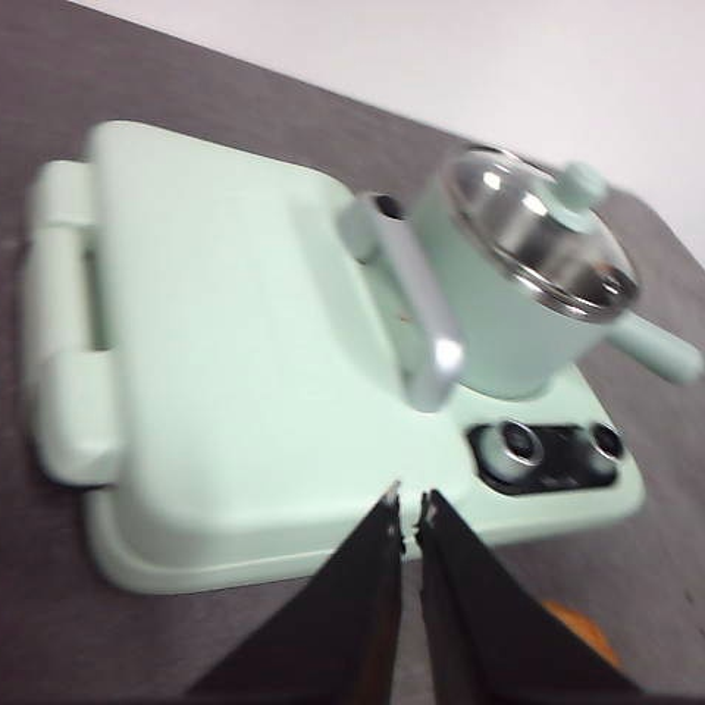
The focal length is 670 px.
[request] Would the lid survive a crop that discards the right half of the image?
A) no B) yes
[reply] A
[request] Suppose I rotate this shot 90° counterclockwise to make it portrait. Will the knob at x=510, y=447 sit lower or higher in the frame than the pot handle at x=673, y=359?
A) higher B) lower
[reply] B
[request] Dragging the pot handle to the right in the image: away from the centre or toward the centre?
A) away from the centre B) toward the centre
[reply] A
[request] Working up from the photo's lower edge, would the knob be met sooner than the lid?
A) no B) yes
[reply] B
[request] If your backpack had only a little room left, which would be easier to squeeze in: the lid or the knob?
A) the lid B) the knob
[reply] B
